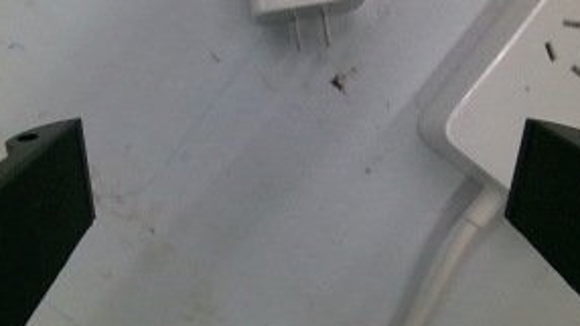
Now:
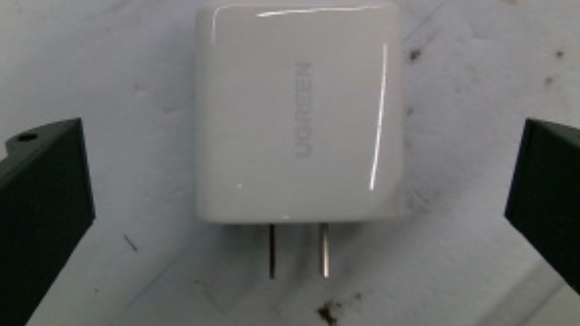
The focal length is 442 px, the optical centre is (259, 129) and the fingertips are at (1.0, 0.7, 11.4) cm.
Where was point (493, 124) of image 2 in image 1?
out of view
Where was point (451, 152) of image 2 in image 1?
out of view
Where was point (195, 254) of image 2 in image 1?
[254, 58]
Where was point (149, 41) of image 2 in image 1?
out of view
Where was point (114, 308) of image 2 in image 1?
[211, 96]
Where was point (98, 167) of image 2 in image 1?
[188, 18]
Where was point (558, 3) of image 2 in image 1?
out of view
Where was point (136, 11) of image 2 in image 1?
out of view
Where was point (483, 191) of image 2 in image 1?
out of view
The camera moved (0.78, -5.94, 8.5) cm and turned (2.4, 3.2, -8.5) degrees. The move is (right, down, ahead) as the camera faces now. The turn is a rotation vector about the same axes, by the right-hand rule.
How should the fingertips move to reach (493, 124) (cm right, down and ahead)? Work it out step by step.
Match in image 1: out of view, so can't triangulate
Estimated depth ≈ 12.4 cm
Right of the camera = (x − centre x) × depth / focal length = (493 − 259) × 12.4 / 442 = 6.6 cm
Down from the camera = (y − centre y) × depth / focal length = (124 − 129) × 12.4 / 442 = -0.1 cm
Offset = (right, down, depth) − fingertips = (6.6, -0.1, 12.4) − (1.0, 0.7, 11.4) = (5.6, -0.8, 1.0) cm
Between the fingers? no
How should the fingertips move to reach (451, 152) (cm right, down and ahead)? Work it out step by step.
Match in image 1: out of view, so can't triangulate
Estimated depth ≈ 12.3 cm
Right of the camera = (x − centre x) × depth / focal length = (451 − 259) × 12.3 / 442 = 5.3 cm
Down from the camera = (y − centre y) × depth / focal length = (152 − 129) × 12.3 / 442 = 0.6 cm
Offset = (right, down, depth) − fingertips = (5.3, 0.6, 12.3) − (1.0, 0.7, 11.4) = (4.3, -0.1, 0.9) cm
Between the fingers? maybe
